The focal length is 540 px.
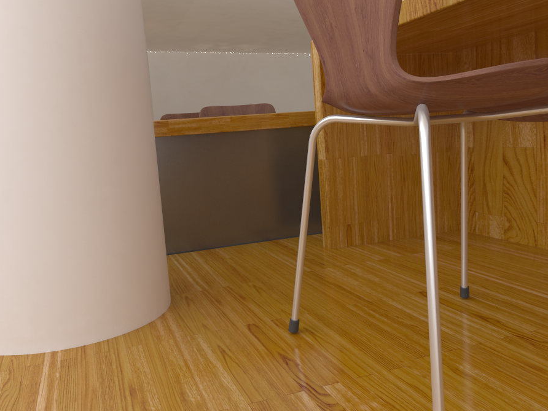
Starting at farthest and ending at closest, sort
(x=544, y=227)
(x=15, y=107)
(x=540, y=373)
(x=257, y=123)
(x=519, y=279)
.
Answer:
(x=257, y=123), (x=544, y=227), (x=519, y=279), (x=15, y=107), (x=540, y=373)

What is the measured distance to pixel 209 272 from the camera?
4.66 ft

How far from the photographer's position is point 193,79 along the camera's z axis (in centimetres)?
1245

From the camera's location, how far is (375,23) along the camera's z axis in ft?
2.11

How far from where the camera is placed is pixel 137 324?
1036mm

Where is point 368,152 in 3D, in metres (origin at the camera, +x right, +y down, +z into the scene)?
(0.28, -0.16, 1.60)

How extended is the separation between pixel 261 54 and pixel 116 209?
1248 cm

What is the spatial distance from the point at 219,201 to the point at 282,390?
1.02 m

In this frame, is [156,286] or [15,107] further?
[156,286]

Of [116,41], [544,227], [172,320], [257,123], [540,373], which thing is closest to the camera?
[540,373]

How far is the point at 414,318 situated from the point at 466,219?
0.21m

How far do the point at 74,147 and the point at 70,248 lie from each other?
174 mm

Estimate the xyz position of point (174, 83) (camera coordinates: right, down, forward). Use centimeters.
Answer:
(-225, -277, 1232)

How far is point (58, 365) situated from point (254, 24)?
33.1ft

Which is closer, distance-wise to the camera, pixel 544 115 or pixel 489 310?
pixel 544 115

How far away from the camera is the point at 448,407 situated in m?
0.67

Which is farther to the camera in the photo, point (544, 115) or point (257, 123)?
point (257, 123)

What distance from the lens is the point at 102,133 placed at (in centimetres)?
96

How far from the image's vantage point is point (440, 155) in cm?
169

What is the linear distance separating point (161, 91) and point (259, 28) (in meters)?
2.94

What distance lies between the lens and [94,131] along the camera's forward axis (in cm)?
95

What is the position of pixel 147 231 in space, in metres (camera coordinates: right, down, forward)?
(-0.25, 0.05, 1.06)

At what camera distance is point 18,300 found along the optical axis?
93cm
